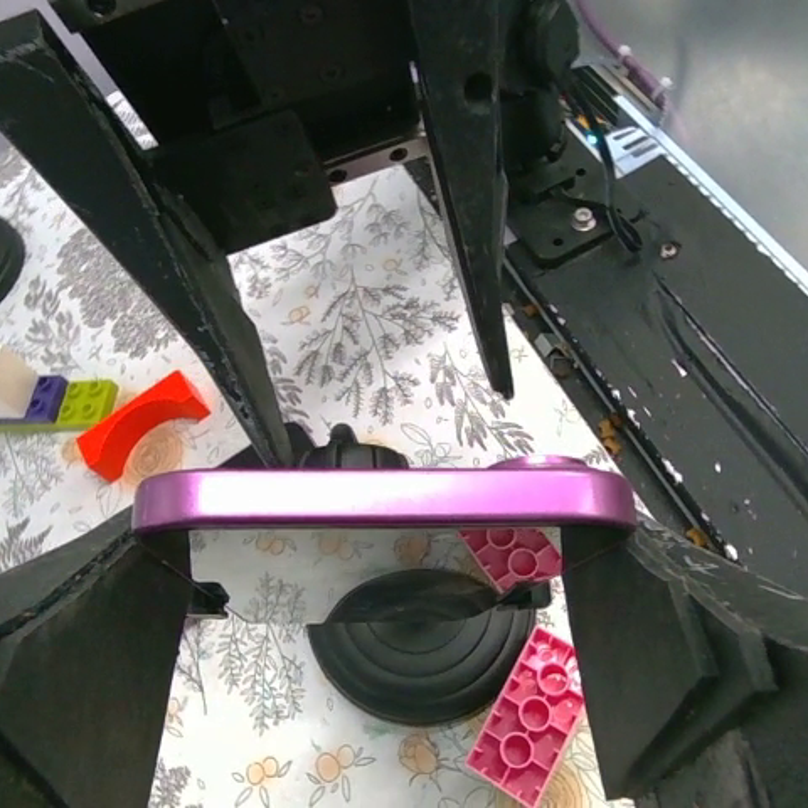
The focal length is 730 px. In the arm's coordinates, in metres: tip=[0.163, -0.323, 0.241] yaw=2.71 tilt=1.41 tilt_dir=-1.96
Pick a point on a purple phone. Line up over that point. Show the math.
Purple phone: pixel (300, 531)
Spot straight below the gripper: (508, 672)
Gap right in the image ≈ -0.003 m
Gap up in the image ≈ -0.020 m (as if seen from straight overhead; perspective puts the point's pixel above the landing spot)
Image right, in the arm's axes = (cos(yaw), sin(yaw)) = (cos(2.71), sin(2.71)) = (-0.908, 0.418)
Image up, in the arm's axes = (-sin(yaw), cos(yaw)) = (-0.418, -0.908)
Move = gap right × image right + gap up × image up = -0.003 × (-0.908, 0.418) + (-0.020) × (-0.418, -0.908) = (0.011, 0.017) m
Target = tip + move = (0.163, -0.323) + (0.011, 0.017) = (0.174, -0.306) m
Length of the move = √(0.011² + 0.017²) = 0.02025 m
Lined up already (within 0.02 m)? 0.02025 ≥ 0.02, so no
